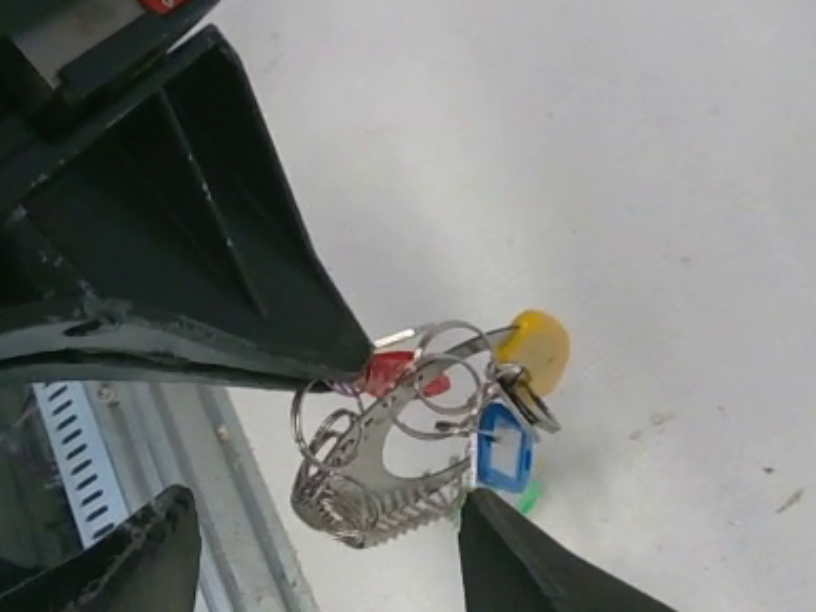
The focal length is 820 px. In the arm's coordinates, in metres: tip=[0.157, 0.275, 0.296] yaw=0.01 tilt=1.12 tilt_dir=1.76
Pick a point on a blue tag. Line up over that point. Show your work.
Blue tag: at (505, 438)
Where the gripper would land: (538, 549)
Offset right in the picture ≈ 0.017 m (measured parallel to the ground, though from here the point appears left of the landing spot)
Offset up in the picture ≈ 0.026 m
Picture right, in the arm's axes = (cos(yaw), sin(yaw)) = (cos(0.01), sin(0.01)) = (1.000, 0.010)
Picture up, in the arm's axes = (-sin(yaw), cos(yaw)) = (-0.010, 1.000)
Move = offset right × picture right + offset up × picture up = 0.017 × (1.000, 0.010) + 0.026 × (-0.010, 1.000) = (0.017, 0.026) m
New position = tip + move = (0.157, 0.275) + (0.017, 0.026) = (0.174, 0.301) m
Length of the move = √(0.017² + 0.026²) = 0.031 m
Already lined up (within 0.02 m)? 0.031 ≥ 0.02, so no
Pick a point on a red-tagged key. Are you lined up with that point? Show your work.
Red-tagged key: at (388, 366)
Where the gripper would land: (538, 549)
Offset right in the picture ≈ -0.004 m
Offset up in the picture ≈ 0.038 m
Picture right, in the arm's axes = (cos(yaw), sin(yaw)) = (cos(0.01), sin(0.01)) = (1.000, 0.010)
Picture up, in the arm's axes = (-sin(yaw), cos(yaw)) = (-0.010, 1.000)
Move = offset right × picture right + offset up × picture up = -0.004 × (1.000, 0.010) + 0.038 × (-0.010, 1.000) = (-0.004, 0.038) m
New position = tip + move = (0.157, 0.275) + (-0.004, 0.038) = (0.153, 0.313) m
Length of the move = √((-0.004)² + 0.038²) = 0.038 m
Lined up (within 0.02 m)? 0.038 ≥ 0.02, so no
